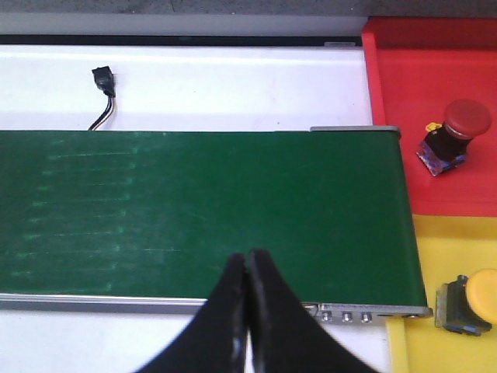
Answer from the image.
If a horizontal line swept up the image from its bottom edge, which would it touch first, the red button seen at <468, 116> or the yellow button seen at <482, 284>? The yellow button
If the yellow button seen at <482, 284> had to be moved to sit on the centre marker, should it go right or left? Left
